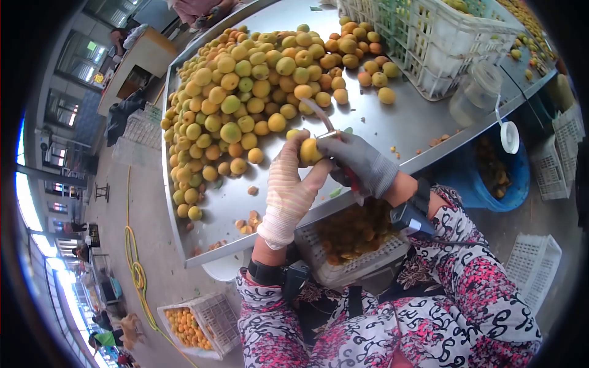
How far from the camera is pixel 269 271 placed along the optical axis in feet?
0.866

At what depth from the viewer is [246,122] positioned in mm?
423

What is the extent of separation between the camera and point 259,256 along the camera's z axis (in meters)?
0.263

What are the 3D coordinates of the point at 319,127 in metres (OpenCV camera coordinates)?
(0.037, -0.141, 0.447)

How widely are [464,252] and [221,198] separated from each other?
0.560m

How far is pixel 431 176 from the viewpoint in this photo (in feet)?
1.663

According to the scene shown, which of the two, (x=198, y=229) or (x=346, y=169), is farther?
(x=198, y=229)

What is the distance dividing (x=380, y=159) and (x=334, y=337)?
30.0 centimetres

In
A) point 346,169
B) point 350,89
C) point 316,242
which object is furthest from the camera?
point 316,242

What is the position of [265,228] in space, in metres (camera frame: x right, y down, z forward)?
(-0.055, 0.062, 0.260)

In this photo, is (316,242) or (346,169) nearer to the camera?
(346,169)

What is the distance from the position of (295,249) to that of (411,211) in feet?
1.308

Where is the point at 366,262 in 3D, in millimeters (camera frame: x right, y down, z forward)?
(189, 240, 522)

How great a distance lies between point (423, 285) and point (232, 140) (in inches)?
21.54

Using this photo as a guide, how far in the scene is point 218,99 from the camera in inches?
15.00

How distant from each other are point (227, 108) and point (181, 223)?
404mm

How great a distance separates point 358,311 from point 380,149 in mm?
365

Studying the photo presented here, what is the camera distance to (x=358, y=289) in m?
0.391

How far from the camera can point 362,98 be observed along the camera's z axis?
418 millimetres

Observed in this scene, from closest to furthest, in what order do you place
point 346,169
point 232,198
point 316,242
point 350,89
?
point 346,169, point 350,89, point 232,198, point 316,242

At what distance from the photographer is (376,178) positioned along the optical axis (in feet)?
0.812

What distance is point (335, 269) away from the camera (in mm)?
609
